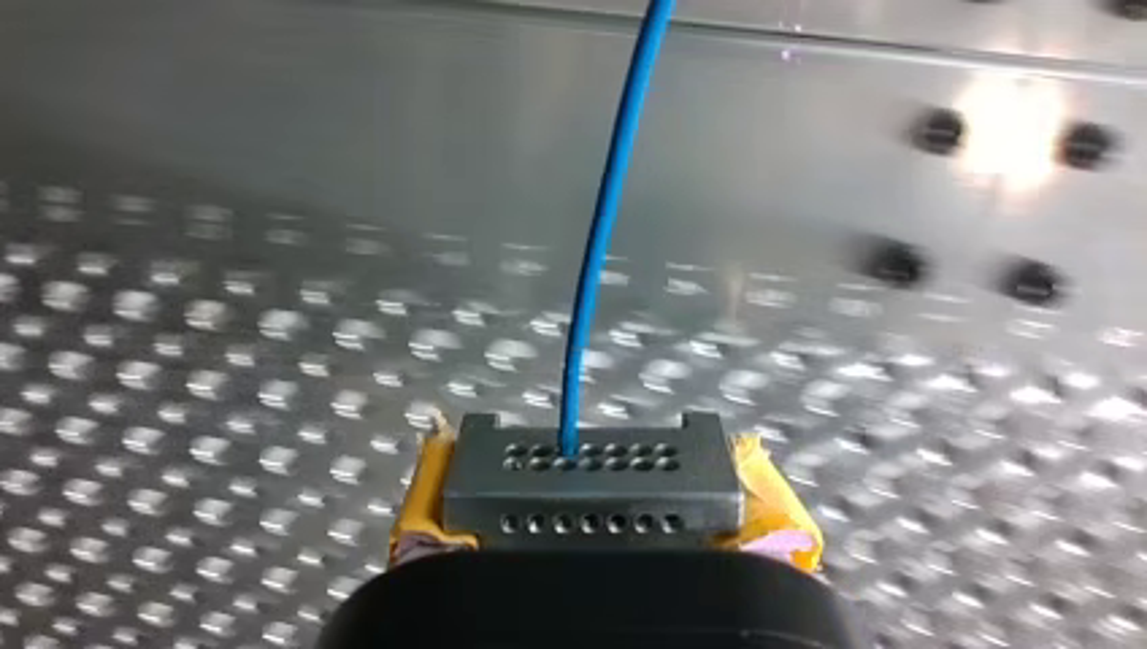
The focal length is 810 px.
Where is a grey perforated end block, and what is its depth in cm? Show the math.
Location: (647, 488)
Edge pixels: (447, 481), (737, 481)
Size in pixels = 737 - 447 = 290 px
Physical size: about 4.0 cm
Distance from the camera = focal length * physical size / size in pixels = 810 * 4.0 / 290 = 11.2 cm
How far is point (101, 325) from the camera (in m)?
0.218
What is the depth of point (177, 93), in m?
0.193
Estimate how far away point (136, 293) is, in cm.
21.3
